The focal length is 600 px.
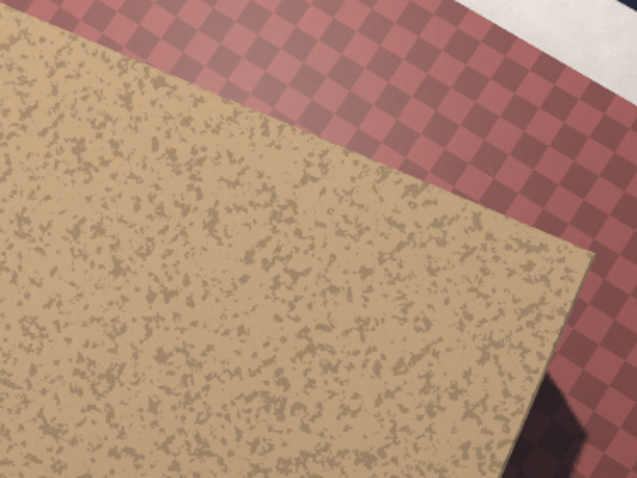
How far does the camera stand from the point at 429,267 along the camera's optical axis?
0.116 m

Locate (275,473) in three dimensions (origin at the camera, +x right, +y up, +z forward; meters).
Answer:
(-0.008, -0.045, 0.111)

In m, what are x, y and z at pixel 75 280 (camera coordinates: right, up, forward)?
(-0.048, -0.009, 0.120)

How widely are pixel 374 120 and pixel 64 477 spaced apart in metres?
0.144

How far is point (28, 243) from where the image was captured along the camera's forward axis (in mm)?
122

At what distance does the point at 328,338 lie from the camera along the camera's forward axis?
0.115 meters

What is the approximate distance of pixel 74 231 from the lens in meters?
0.122

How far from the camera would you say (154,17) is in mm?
219

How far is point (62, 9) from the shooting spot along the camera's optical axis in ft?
0.727

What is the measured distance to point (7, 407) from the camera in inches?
4.58

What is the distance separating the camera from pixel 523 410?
11.0 cm

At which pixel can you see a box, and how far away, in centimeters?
(128, 357), 11.7 centimeters
